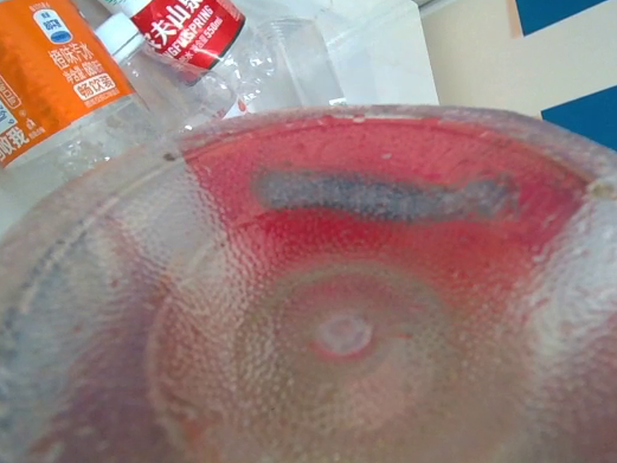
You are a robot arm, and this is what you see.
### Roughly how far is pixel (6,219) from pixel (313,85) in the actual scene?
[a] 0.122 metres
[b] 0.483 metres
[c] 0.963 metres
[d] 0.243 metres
d

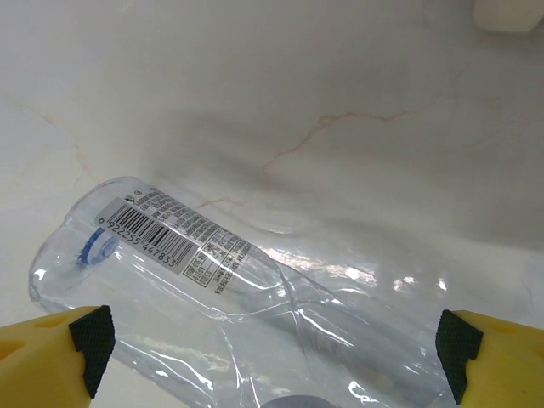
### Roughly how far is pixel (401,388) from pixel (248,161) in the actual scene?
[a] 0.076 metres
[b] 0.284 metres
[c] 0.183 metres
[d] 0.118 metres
d

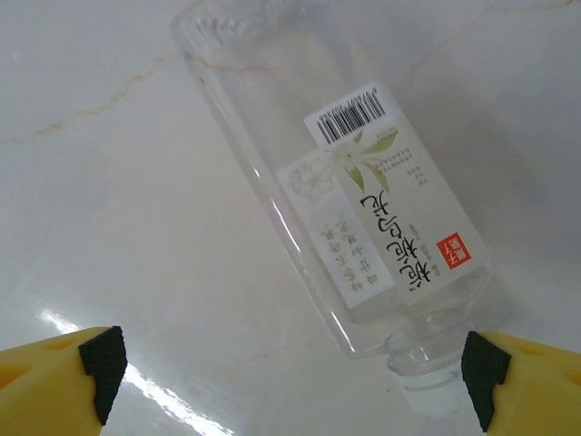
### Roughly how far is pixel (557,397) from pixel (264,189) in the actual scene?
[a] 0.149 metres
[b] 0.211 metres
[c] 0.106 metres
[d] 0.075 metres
a

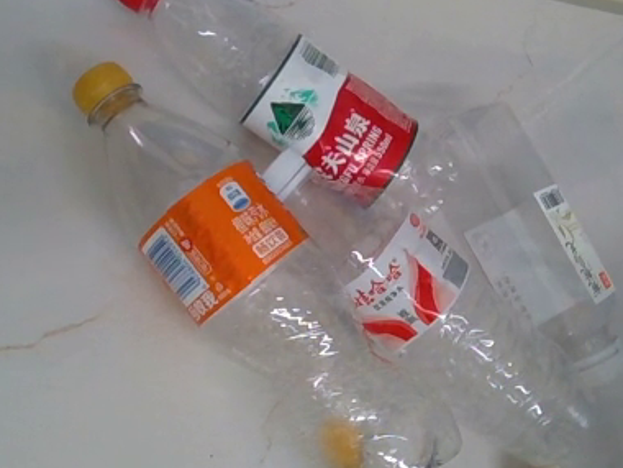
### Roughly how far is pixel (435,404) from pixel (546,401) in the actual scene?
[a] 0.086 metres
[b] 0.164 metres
a

